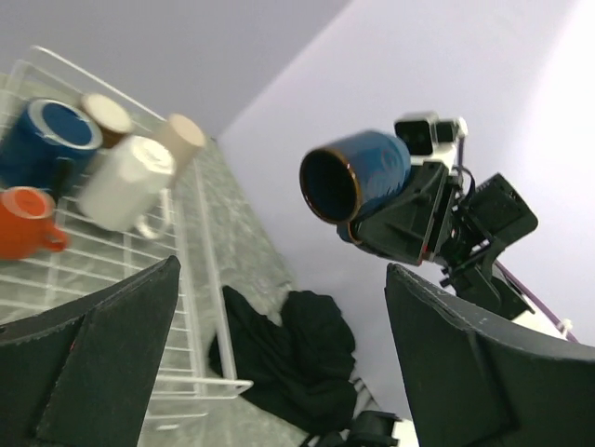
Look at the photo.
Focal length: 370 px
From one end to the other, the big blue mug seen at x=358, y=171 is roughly 9.5 cm.
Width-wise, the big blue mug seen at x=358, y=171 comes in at 6.3 cm.
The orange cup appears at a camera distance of 34.5 cm.
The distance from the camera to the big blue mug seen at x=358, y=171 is 26.2 cm.
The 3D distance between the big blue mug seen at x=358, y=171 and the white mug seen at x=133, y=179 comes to 29.1 cm.
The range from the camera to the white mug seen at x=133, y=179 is 43.0 cm.
